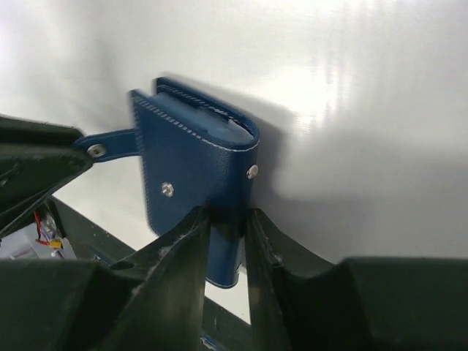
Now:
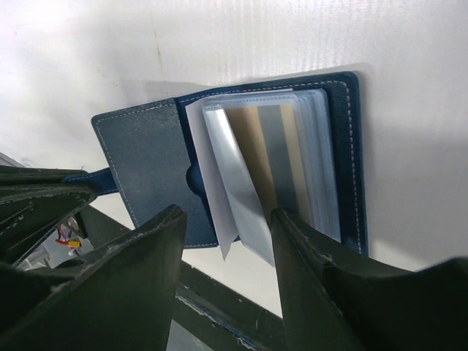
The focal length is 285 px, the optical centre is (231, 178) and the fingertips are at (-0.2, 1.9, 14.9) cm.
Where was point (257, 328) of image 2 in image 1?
[216, 327]
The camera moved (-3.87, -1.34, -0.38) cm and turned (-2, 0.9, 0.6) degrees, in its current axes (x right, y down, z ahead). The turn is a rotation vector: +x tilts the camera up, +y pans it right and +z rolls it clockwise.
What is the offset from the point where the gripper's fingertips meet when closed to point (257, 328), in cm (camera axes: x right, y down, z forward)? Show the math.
Same point in image 1: (216, 327)
Lens distortion: small
With the camera's turn undone = (216, 327) rotated by (2, -0.9, -0.6) degrees = (213, 315)
Disparity in x = 213 - 257 = -44 px
Pixels from centre = 213 - 231 = -18 px
Depth = (focal length × move right - pixels from centre × move ahead) / disparity = (285 × (-3.87) - (-18) × (-0.38)) / (-44) = (-1102.95 - 6.84) / (-44) = -1109.79 / (-44) = 25.2 cm
Right of the camera = (x - centre x) × depth / focal length = (257 - 231) × 25.2 / 285 = 2.3 cm
Down from the camera = (y - centre y) × depth / focal length = (328 - 178) × 25.2 / 285 = 13.3 cm
From the fingertips = (right, down, depth) - fingertips = (2.3, 13.3, 25.2) - (-0.2, 1.9, 14.9) = (2.5, 11.4, 10.3) cm
If I closed now, would that point be between the fingertips? no
